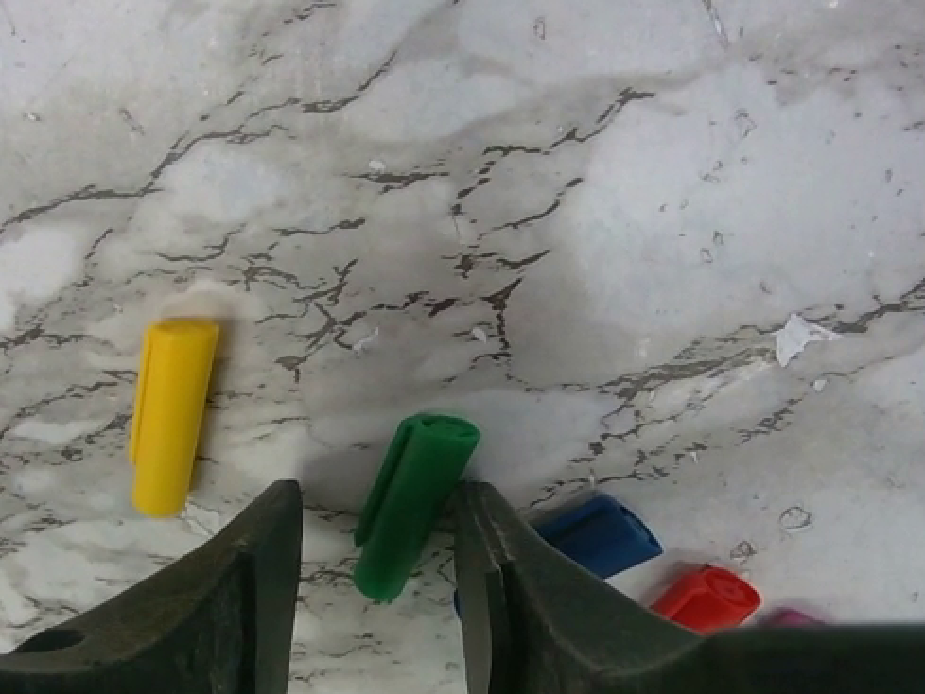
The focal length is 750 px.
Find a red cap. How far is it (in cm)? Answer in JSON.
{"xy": [708, 600], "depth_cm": 14.4}
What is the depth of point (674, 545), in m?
0.150
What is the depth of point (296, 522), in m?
0.138
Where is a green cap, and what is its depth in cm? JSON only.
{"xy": [432, 449], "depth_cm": 14.0}
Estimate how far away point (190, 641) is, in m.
0.075
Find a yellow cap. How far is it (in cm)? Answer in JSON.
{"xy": [178, 345], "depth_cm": 13.6}
